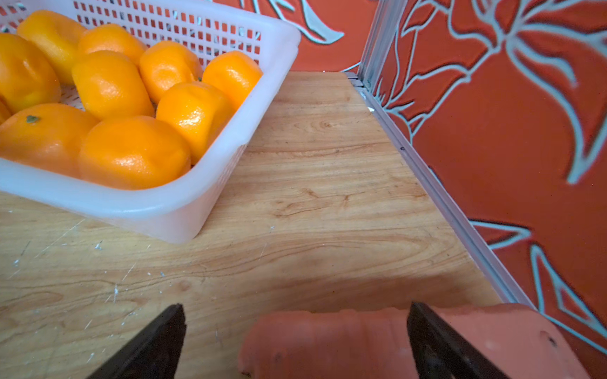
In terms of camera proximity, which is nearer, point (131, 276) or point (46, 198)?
point (46, 198)

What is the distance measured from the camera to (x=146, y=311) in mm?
166

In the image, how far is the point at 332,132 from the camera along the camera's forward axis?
331 mm

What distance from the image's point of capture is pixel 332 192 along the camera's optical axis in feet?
0.860

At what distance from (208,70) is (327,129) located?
0.166 m

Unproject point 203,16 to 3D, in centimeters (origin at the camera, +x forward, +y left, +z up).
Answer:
(26.3, 11.5, 18.6)

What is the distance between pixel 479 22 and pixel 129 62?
0.401 metres

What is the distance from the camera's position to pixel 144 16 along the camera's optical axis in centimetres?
27.1

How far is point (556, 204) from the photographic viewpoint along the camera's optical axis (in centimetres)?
24.2

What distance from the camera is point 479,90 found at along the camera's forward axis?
0.979 ft

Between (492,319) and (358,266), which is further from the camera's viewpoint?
(358,266)

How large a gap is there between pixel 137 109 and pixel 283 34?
0.547 feet

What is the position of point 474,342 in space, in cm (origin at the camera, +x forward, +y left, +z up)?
(13.6, -9.5, -7.9)

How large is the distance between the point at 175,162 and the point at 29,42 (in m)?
0.229

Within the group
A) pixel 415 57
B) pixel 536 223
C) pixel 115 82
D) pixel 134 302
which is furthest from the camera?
pixel 415 57

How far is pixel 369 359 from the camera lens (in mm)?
123

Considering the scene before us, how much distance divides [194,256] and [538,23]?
1.269ft

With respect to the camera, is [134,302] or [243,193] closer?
[134,302]

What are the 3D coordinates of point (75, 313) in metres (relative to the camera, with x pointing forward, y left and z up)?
(0.158, 0.155, -0.079)

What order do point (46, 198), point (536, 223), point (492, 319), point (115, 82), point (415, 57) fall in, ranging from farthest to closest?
point (415, 57)
point (536, 223)
point (115, 82)
point (492, 319)
point (46, 198)

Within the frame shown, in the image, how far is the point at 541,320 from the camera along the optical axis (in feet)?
0.480

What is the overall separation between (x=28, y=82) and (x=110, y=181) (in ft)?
0.574

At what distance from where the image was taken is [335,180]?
0.902 feet
